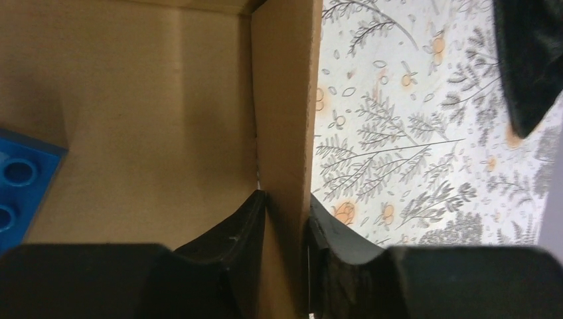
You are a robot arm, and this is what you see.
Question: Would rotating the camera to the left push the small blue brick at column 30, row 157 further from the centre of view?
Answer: no

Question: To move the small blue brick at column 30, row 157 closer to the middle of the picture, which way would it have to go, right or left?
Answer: right

